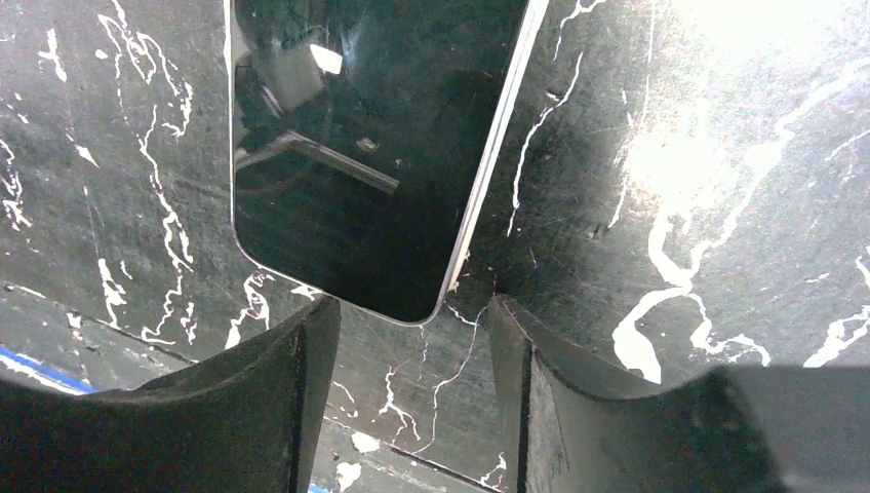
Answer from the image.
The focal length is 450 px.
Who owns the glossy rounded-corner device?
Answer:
The photo can't show who owns it.
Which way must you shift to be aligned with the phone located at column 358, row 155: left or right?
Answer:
Left
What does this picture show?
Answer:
A dark, glossy, phone-like object with a pale rim lies on a black surface with white marble-like veins, with two dark gripper fingers near its lower end.
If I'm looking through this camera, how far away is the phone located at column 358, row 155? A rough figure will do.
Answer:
11 cm
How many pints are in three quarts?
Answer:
There are six pints in three quarts.
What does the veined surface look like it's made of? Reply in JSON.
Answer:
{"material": "marble or marble-look stone"}
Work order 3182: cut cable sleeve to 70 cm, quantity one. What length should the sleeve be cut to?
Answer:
The sleeve should be cut to 70 cm.
